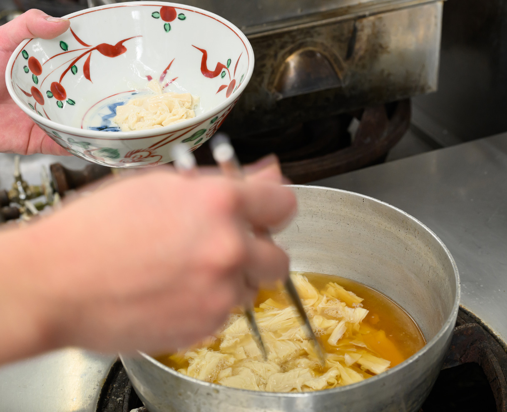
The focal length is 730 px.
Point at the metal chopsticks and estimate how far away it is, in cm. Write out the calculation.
Pixel: (234, 170)
Edges: (216, 134), (324, 363)
Size in the image = sqrt((324 - 216)^2 + (363 - 134)^2) = 253 px
Physical size ≈ 15.2 cm
Depth = focal length * physical size / size in the image = 730 * 15.2 / 253 = 43.9 cm
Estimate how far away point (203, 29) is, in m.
0.65
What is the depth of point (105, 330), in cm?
40.4
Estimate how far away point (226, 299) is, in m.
0.41
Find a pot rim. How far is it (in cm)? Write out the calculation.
Pixel: (370, 379)
Edges: (121, 359), (456, 265)
Size in the image = sqrt((456 - 121)^2 + (359 - 265)^2) = 348 px
Physical size ≈ 21.5 cm
Depth = focal length * physical size / size in the image = 730 * 21.5 / 348 = 45.1 cm
